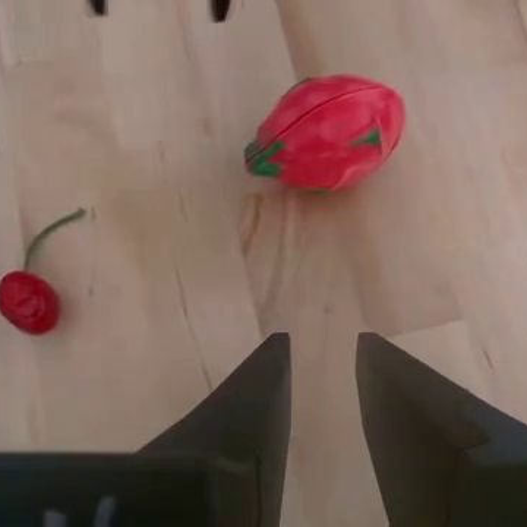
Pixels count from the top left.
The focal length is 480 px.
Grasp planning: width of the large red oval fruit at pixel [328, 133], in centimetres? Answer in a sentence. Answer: The width across the large red oval fruit at pixel [328, 133] works out to 5.4 centimetres.
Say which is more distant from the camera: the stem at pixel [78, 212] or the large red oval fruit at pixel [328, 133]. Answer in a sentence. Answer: Ranking the stem at pixel [78, 212] and the large red oval fruit at pixel [328, 133] by depth, the farther comes out as the stem.
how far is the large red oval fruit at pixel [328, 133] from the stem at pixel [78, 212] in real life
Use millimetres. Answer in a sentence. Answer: The distance of the stem at pixel [78, 212] from the large red oval fruit at pixel [328, 133] is about 117 millimetres.
